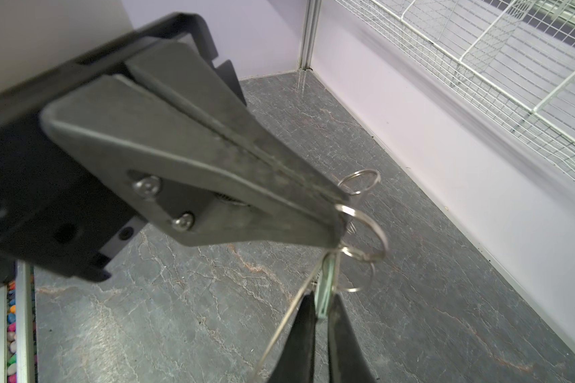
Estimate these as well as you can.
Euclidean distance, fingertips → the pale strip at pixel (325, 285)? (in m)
The pale strip at pixel (325, 285) is 0.016 m away.
